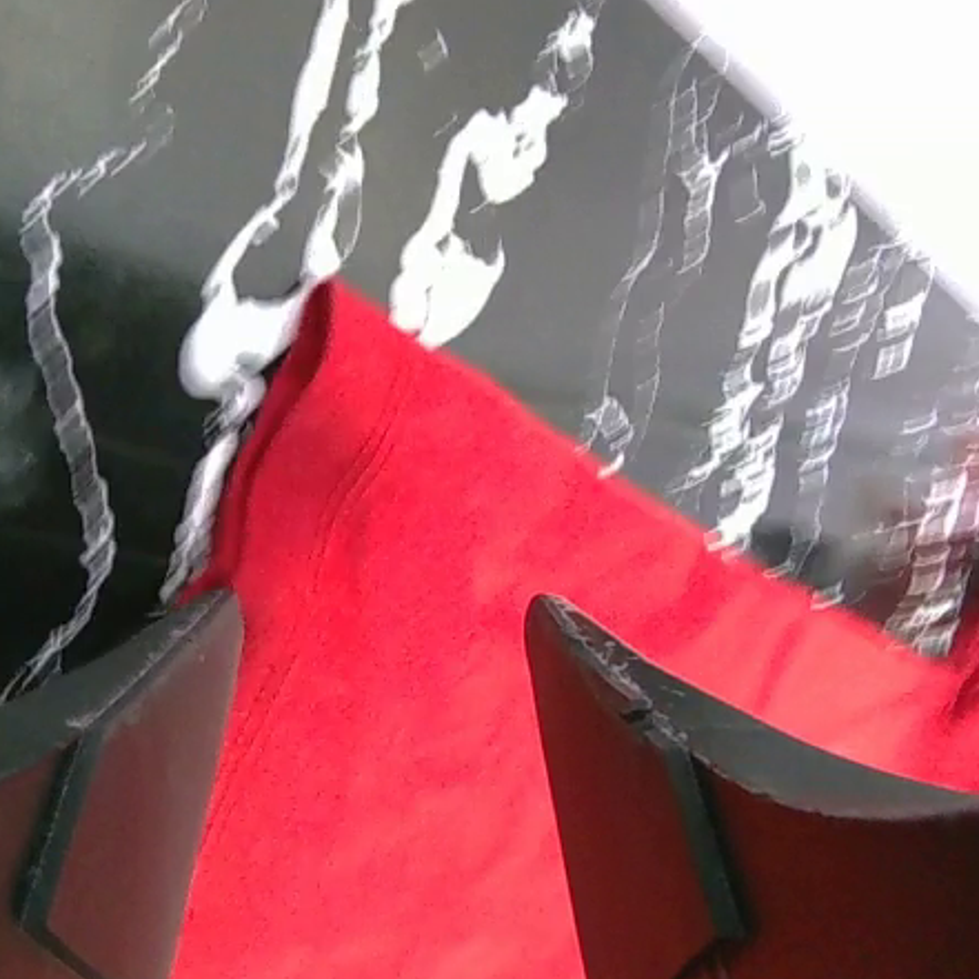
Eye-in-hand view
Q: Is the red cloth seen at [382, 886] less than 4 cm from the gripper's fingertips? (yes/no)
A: no
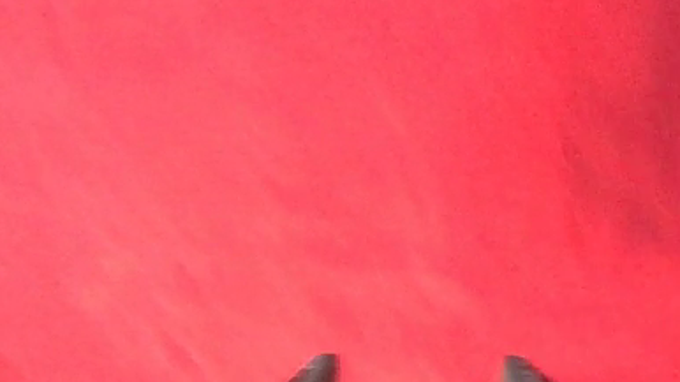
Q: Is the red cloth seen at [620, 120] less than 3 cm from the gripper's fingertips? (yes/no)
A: no
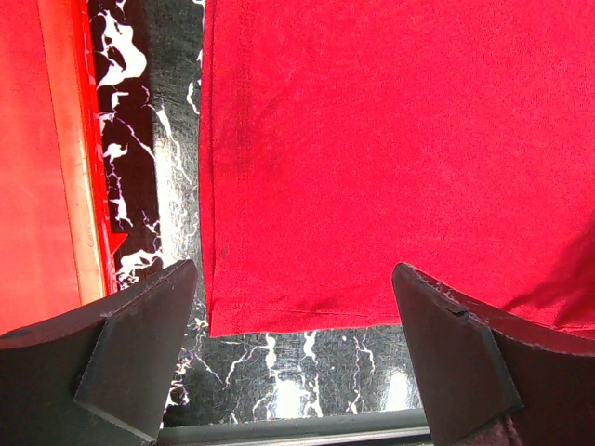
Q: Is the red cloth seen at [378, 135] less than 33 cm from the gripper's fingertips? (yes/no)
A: yes
